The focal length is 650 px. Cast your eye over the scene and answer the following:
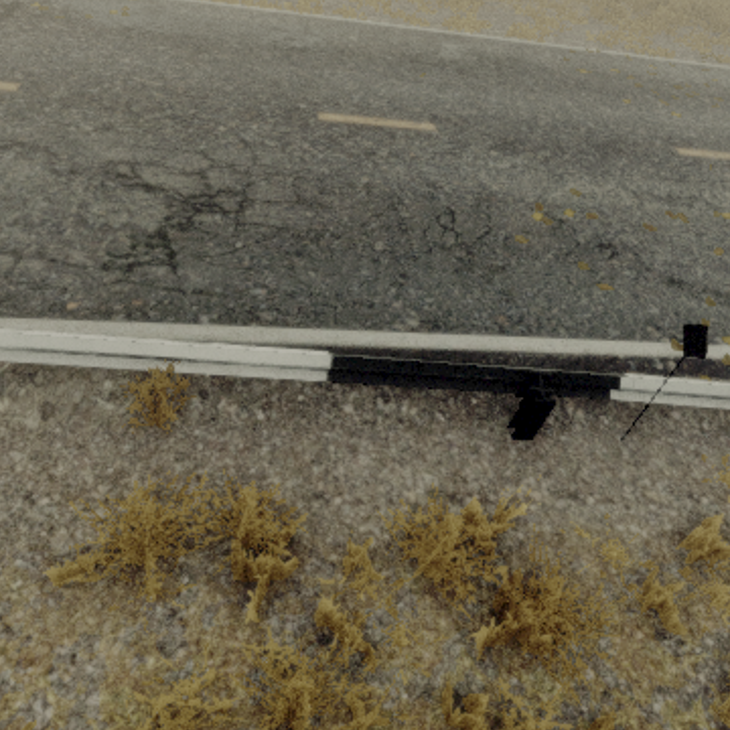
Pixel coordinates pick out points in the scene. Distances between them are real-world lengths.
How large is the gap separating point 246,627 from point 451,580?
140cm

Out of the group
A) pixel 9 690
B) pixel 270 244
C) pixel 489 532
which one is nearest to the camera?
pixel 9 690

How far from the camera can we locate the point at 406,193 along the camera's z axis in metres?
7.10

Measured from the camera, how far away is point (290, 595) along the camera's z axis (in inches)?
172

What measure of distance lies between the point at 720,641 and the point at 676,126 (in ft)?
24.5

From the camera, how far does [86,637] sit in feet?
13.2

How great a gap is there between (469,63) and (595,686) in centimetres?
868

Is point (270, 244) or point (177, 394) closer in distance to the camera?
point (177, 394)

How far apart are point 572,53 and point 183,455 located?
985 cm

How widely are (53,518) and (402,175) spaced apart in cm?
499

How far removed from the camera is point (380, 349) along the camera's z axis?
5689 mm

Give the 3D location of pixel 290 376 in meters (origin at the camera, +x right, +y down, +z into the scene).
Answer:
(-0.57, 0.07, 5.04)

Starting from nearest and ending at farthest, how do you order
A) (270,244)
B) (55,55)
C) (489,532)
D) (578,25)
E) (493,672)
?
(493,672) < (489,532) < (270,244) < (55,55) < (578,25)

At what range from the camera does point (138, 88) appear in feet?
25.2

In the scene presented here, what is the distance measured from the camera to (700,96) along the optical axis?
10.3 m

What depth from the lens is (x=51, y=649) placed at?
155 inches

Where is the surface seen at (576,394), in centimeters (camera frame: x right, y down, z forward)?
(180, 23, 554)

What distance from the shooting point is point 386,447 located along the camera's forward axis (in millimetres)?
5208

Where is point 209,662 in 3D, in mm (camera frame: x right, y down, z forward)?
(-924, 1753, 4033)

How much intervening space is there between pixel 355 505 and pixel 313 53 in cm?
707

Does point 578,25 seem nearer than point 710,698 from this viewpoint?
No

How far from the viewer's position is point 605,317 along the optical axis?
6364 millimetres

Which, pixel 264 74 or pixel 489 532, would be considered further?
pixel 264 74
